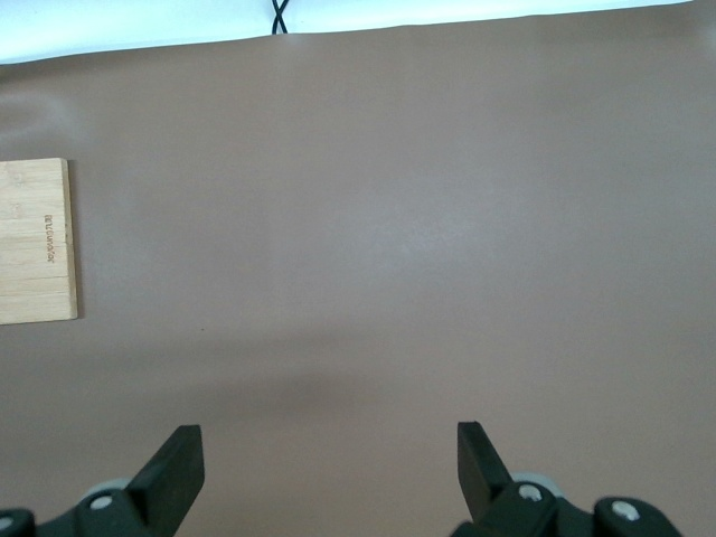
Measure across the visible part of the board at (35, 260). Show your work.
True span ≈ 23.6 cm
Endpoints: (29, 160), (39, 321)
Span in pixels = √((39 - 29)² + (321 - 160)²) = 161 px
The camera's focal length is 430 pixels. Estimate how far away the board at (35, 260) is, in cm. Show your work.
Depth = focal length · true span / span in pixels = 430 · 23.6 / 161 = 63.0 cm
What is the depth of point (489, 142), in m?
0.639
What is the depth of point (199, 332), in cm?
64.0
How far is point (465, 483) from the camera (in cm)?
13.7
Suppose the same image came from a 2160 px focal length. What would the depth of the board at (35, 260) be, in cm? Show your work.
Depth = focal length · true span / span in pixels = 2160 · 23.6 / 161 = 316.6 cm
